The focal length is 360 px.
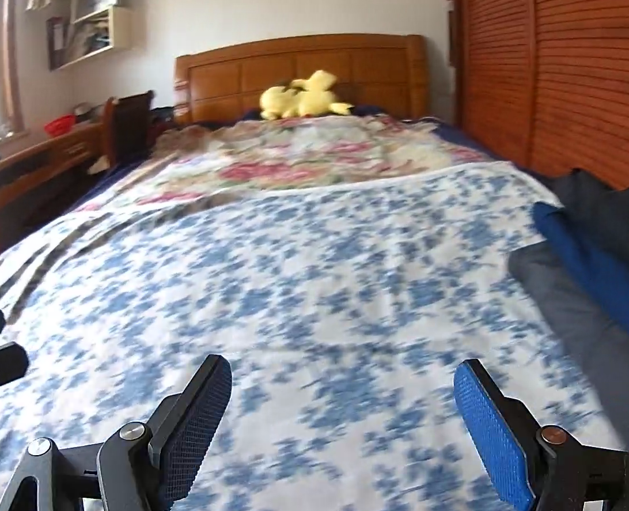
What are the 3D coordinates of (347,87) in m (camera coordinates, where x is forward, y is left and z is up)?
(1.780, -0.168, 0.919)

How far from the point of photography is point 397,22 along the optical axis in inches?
66.37

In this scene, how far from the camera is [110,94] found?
75.72 inches

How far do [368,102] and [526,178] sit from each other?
4.404 ft

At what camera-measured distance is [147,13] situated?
1.669 metres

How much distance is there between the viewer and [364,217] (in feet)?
2.223

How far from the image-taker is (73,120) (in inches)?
64.76

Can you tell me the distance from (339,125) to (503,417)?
5.232ft

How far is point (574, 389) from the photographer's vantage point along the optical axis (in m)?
0.239

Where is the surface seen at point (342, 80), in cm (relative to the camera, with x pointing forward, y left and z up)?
(177.2, -13.9, 95.8)

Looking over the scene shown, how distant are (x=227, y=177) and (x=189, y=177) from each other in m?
0.162

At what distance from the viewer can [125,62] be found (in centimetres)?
182.1

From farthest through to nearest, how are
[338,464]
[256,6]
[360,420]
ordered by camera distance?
[256,6], [360,420], [338,464]

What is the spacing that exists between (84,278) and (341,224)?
503 mm

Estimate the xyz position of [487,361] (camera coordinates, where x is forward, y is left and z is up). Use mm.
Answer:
(317, -174, -107)

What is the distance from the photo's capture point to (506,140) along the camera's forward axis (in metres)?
1.103

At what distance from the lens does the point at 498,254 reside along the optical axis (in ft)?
1.607

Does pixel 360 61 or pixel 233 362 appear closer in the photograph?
pixel 233 362

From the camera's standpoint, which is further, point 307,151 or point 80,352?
point 307,151

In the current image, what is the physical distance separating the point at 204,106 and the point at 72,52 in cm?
105.1

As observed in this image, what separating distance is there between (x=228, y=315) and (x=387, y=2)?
2012 mm

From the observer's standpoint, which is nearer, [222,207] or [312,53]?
[222,207]

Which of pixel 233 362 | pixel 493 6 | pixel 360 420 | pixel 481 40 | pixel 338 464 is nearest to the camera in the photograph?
pixel 338 464
